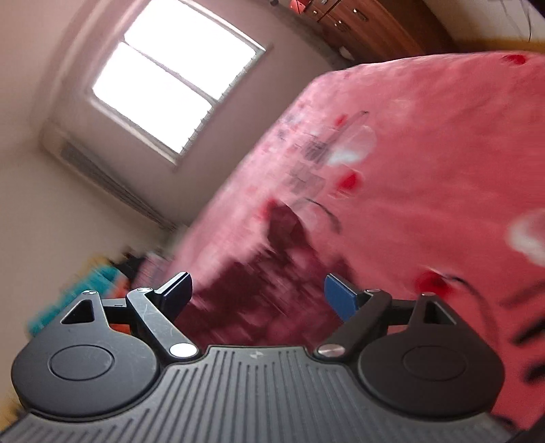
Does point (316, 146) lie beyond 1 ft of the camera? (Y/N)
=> Y
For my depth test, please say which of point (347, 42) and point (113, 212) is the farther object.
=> point (113, 212)
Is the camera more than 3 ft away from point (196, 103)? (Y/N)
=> Y
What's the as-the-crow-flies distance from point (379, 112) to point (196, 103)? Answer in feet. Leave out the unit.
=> 6.6
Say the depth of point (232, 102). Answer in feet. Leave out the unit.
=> 6.3
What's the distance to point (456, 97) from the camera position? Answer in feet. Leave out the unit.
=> 0.7
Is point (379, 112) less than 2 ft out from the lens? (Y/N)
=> Y
